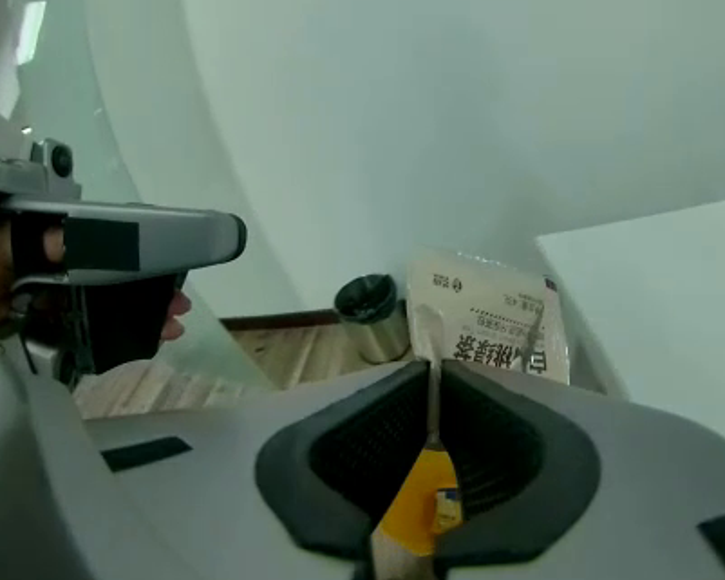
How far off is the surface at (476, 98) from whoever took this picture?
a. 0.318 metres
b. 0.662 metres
b. 0.662 metres
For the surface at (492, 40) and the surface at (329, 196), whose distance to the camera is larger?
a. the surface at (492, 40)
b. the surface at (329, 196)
b. the surface at (329, 196)
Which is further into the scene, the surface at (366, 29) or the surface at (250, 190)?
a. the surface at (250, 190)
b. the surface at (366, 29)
a. the surface at (250, 190)
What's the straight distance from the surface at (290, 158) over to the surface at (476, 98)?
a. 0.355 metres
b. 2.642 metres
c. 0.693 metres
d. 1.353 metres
c. 0.693 metres
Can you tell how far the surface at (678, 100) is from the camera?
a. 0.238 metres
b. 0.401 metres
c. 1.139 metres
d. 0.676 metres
b. 0.401 metres
